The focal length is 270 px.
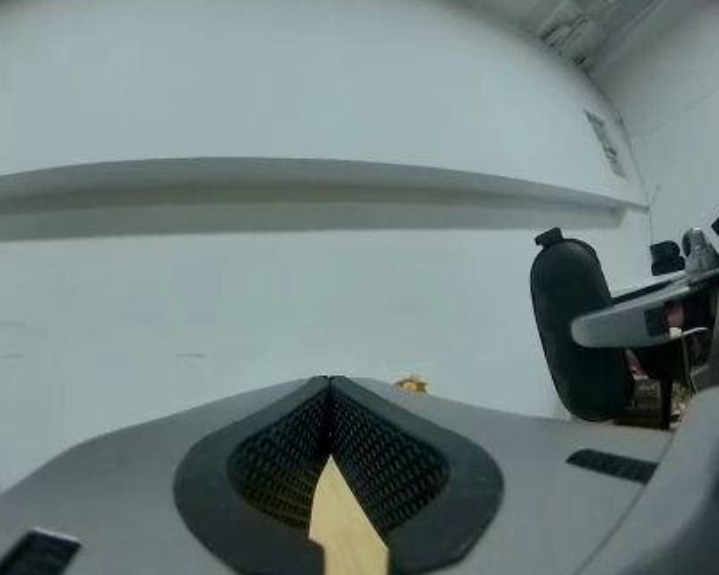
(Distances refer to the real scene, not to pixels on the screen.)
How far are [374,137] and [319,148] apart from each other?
18.5 centimetres

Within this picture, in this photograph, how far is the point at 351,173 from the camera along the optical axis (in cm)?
76.8

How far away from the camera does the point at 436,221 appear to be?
97.5 centimetres

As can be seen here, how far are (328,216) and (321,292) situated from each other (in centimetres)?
24.6

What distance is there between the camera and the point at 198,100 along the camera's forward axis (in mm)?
554

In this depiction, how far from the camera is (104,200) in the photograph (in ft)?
1.91

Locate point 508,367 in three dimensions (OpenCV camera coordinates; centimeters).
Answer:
(57.8, 32.3, 100.1)

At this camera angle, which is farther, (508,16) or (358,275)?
(508,16)

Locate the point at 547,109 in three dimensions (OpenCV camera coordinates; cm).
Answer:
(112.8, -97.7, 120.0)

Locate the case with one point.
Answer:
[563, 328]

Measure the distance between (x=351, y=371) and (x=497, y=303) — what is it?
0.64 m

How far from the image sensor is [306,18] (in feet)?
2.37

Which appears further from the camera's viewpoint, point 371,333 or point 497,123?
point 497,123

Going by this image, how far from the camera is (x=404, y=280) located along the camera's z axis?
0.89 metres

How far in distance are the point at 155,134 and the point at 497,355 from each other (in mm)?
1328

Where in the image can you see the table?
(143, 568)

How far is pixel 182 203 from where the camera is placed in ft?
2.21

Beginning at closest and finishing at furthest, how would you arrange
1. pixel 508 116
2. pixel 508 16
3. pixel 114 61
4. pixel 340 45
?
pixel 114 61 → pixel 340 45 → pixel 508 116 → pixel 508 16

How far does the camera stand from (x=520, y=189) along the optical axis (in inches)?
42.41
